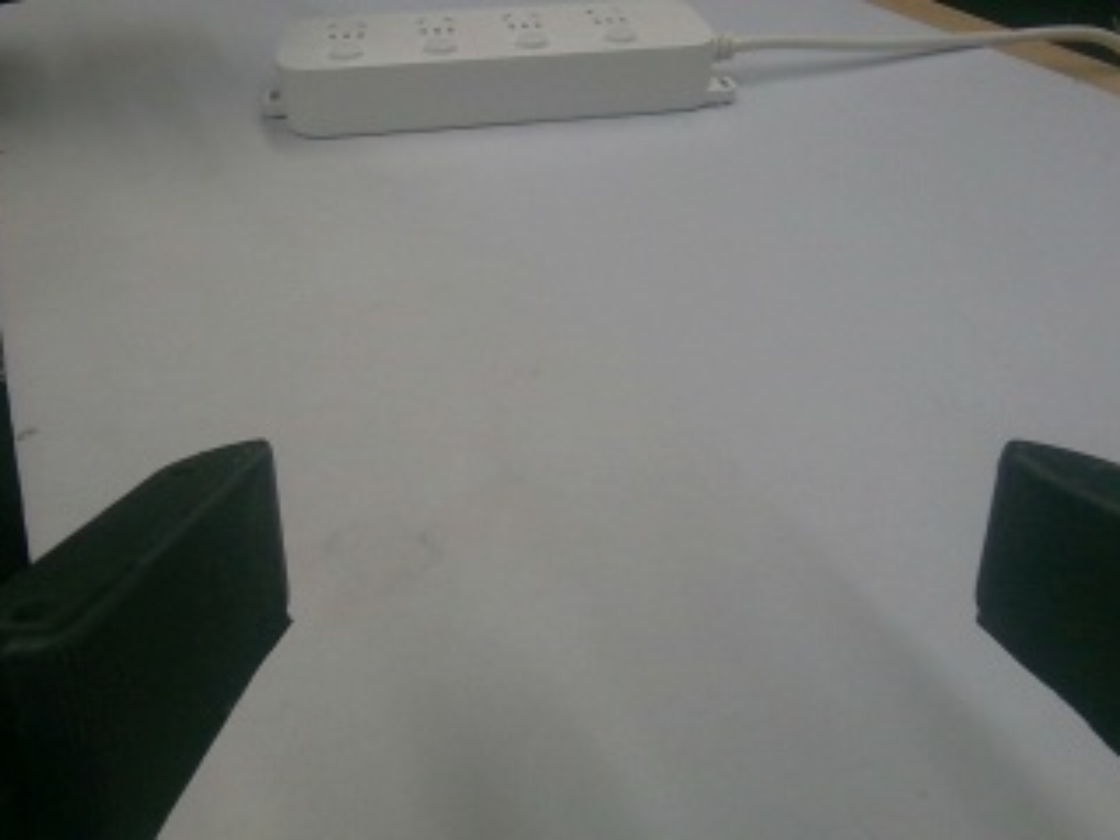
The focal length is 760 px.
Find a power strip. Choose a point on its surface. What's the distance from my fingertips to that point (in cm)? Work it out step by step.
Where the fingertips would meet: pixel (608, 463), depth ≈ 11.2 cm
Power strip: pixel (407, 71), depth ≈ 33.2 cm
Forward = object depth - fingertip depth = 33.2 - 11.2 = 22.0 cm
Right of the fingertips ≈ -7.0 cm
Down from the fingertips ≈ -15.9 cm
Straight-line distance = sqrt(forward^2 + right^2 + down^2) = sqrt(22.0^2 + (-7.0)^2 + (-15.9)^2) = 28.0 cm
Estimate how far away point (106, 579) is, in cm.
6.0
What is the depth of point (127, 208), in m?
0.299
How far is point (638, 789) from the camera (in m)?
0.149
